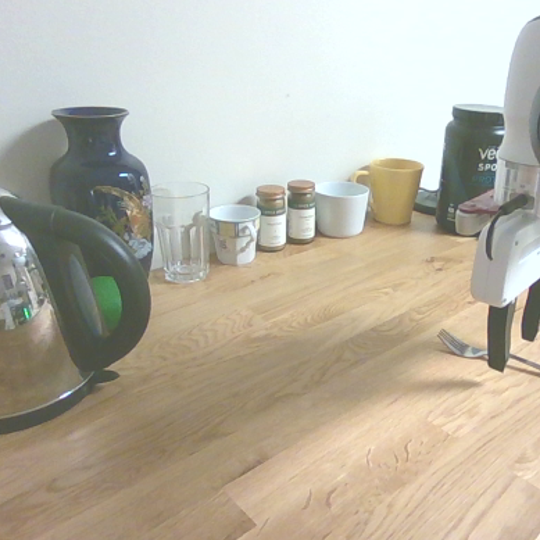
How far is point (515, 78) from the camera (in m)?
0.49
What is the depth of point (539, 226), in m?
0.53
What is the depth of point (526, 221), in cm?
50.4
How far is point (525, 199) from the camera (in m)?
0.51
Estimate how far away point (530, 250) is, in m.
0.53
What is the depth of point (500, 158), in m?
0.53
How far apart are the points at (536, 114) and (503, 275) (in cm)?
15.1
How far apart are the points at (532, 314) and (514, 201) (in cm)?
18.3
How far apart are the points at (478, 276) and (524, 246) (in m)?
0.06
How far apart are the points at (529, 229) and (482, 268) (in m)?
0.06
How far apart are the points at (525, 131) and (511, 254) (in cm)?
11.5
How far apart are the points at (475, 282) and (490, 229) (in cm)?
5.7
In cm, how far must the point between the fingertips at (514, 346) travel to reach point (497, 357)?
3.9
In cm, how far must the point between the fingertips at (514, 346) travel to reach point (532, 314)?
4.4
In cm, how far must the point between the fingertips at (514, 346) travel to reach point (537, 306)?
5.4
